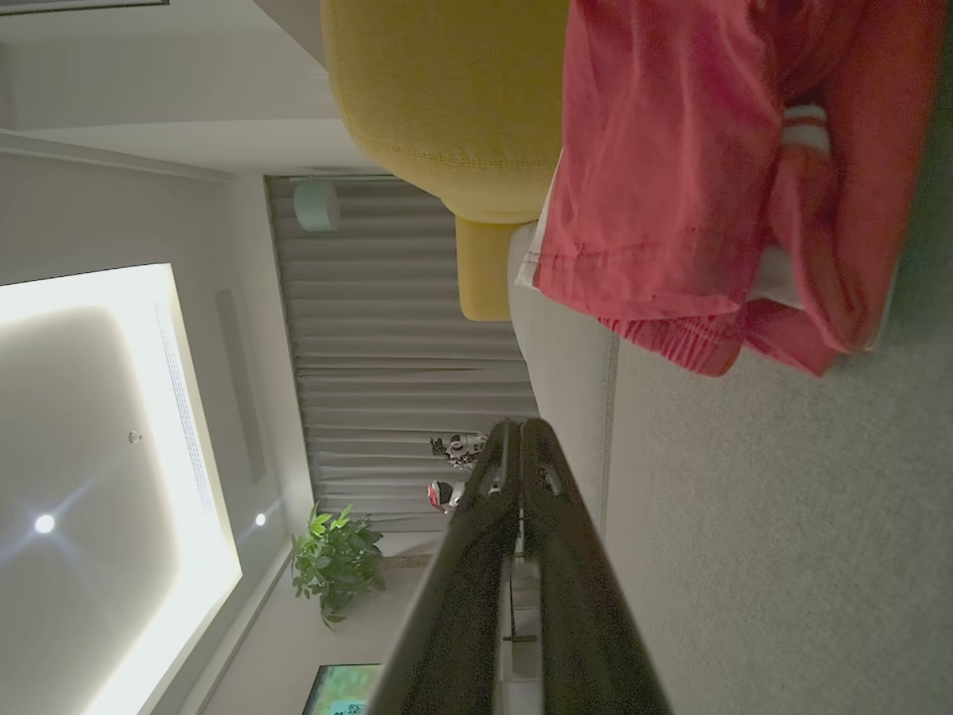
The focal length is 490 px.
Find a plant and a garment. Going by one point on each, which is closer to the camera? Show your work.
Plant: at (338, 554), depth: about 357.8 cm
Garment: at (695, 185), depth: about 13.3 cm
Depths: 13.3 < 357.8
Answer: garment
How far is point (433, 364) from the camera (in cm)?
403.1
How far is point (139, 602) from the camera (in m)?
2.656
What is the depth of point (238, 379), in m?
3.699
